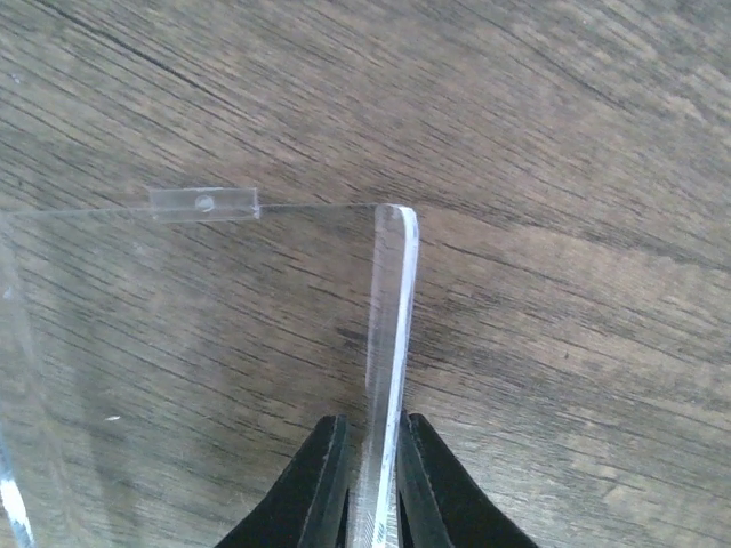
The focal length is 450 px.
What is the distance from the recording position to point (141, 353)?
3.72 inches

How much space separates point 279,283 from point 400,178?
35 mm

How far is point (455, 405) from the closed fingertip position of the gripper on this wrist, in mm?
22

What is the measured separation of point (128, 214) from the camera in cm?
9.3

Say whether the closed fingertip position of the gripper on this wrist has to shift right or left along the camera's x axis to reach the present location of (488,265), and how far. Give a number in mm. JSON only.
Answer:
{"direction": "right", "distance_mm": 27}

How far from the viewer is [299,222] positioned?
9.7cm

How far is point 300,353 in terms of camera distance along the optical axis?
0.324 ft

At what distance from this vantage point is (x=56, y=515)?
0.094 m

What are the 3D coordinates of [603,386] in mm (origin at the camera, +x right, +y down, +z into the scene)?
(57, 26, 108)

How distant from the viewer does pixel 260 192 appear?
0.314ft

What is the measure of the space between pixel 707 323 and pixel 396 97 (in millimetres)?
95

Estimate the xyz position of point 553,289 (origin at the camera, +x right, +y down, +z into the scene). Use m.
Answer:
(0.043, 0.003, 0.105)

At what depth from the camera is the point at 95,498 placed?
0.095 meters

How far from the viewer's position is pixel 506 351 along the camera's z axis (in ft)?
0.343

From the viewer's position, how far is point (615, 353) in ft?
0.354

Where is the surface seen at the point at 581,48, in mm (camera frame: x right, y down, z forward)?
(49, -53, 103)

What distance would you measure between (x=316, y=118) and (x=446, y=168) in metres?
0.030

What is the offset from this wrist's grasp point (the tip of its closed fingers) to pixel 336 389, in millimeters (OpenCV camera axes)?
(-8, -10, 5)

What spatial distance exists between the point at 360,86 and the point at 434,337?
0.191 ft

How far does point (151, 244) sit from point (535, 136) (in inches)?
3.48

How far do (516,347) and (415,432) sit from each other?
3.7cm

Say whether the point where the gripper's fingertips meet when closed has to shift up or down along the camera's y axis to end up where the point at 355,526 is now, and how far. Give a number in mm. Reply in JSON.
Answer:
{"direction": "down", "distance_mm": 23}
